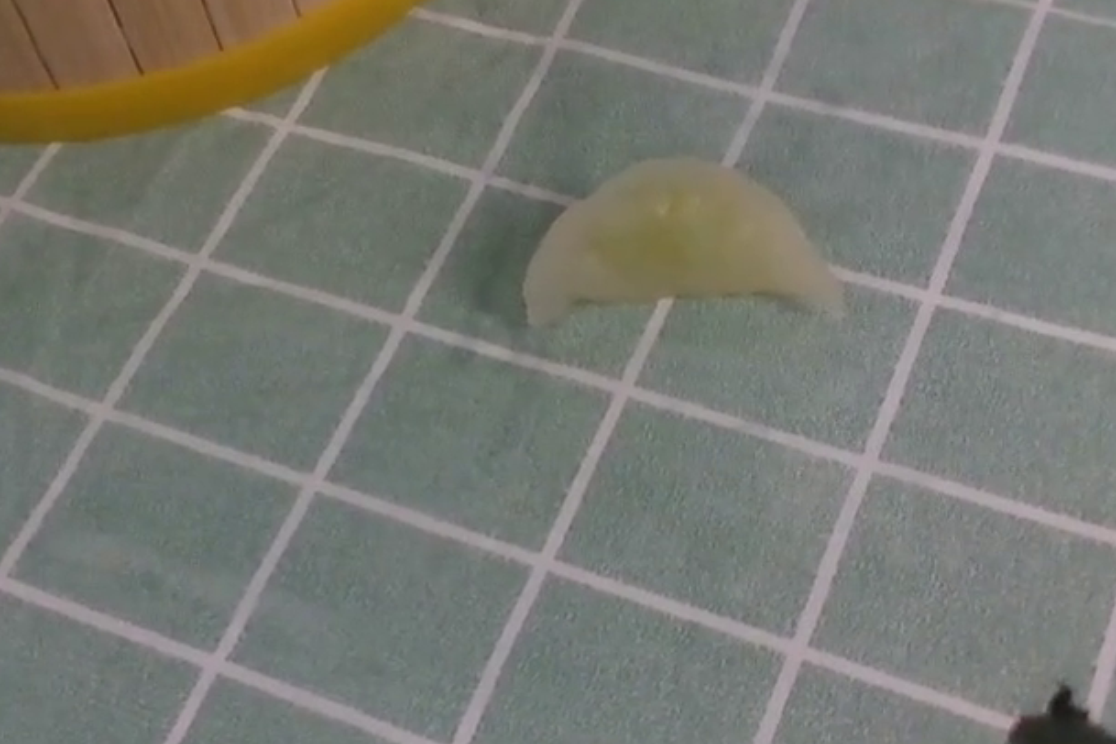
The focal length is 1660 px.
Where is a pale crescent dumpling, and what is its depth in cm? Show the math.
Location: (677, 233)
Endpoints: (538, 245), (804, 233)
Size in pixels = sqrt((804 - 538)**2 + (245 - 233)**2) = 266 px
Actual size ~ 5.1 cm
Depth = focal length * actual size / size in pixels = 1660 * 5.1 / 266 = 31.8 cm
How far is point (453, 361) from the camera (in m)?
0.333
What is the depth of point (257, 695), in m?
0.300
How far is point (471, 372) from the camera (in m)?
0.331
